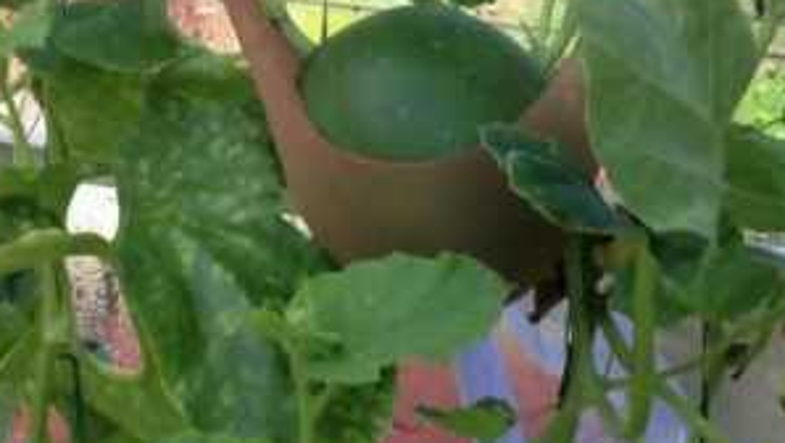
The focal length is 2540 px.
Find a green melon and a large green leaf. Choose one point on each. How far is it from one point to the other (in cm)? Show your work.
Green melon: pixel (417, 83), depth ≈ 146.2 cm
Large green leaf: pixel (201, 212), depth ≈ 157.8 cm
Gap in the image plane ≈ 15.4 cm
Depth gap = 157.8 - 146.2 = 11.6 cm
Straight-line distance = √(gap in the image plane² + depth gap²) = √(15.4² + 11.6²) = 19.3 cm
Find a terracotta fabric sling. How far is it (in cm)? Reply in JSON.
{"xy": [459, 177], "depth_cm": 142.3}
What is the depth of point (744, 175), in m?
1.55
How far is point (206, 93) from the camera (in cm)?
163.2
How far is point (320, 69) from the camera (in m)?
1.49
